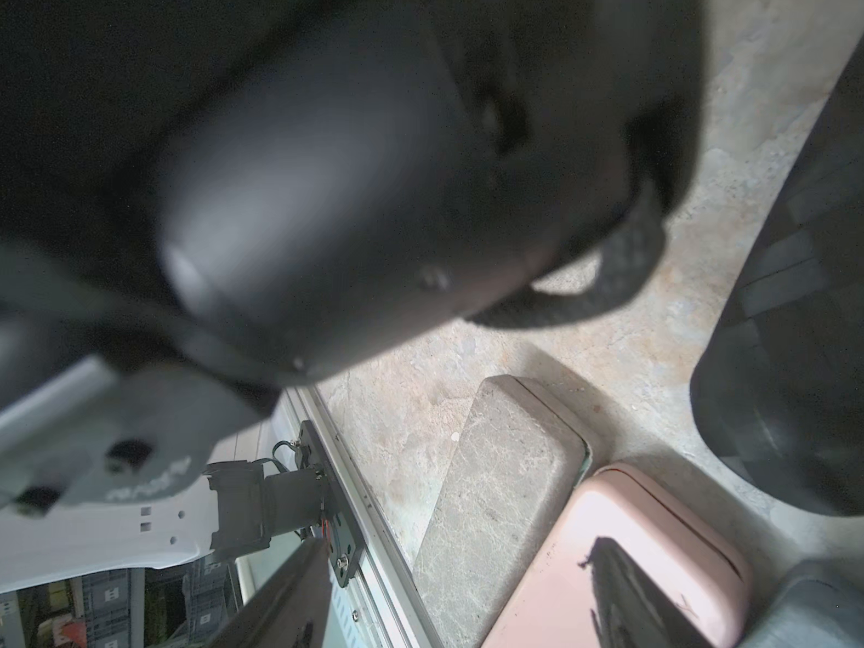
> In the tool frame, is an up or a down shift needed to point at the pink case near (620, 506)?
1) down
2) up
1) down
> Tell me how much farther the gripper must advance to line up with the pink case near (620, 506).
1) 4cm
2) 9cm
1) 4cm
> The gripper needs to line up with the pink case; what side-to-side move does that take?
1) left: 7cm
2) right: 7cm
2) right: 7cm
